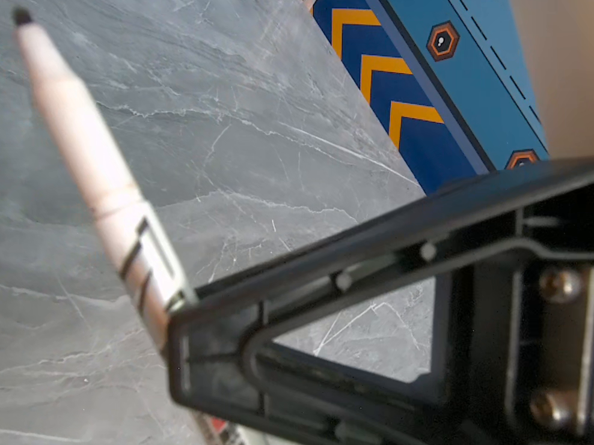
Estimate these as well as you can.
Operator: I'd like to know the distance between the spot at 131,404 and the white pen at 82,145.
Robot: 21.9 cm
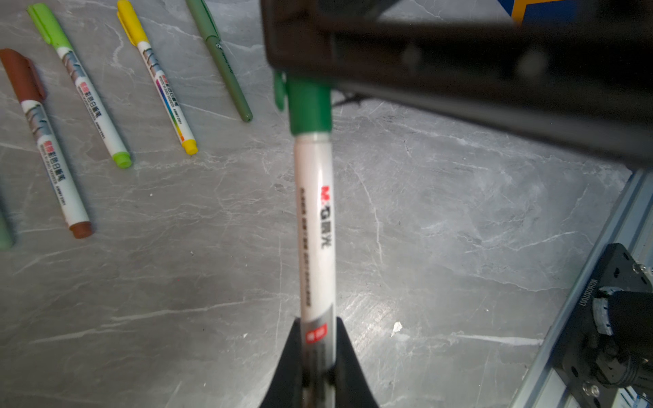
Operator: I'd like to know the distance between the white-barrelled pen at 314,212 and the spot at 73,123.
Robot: 22.1 cm
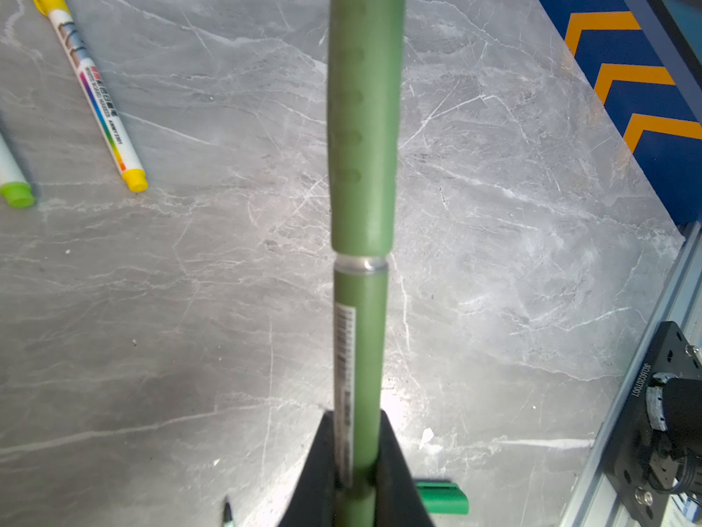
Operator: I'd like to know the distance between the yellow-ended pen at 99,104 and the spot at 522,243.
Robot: 31.9 cm
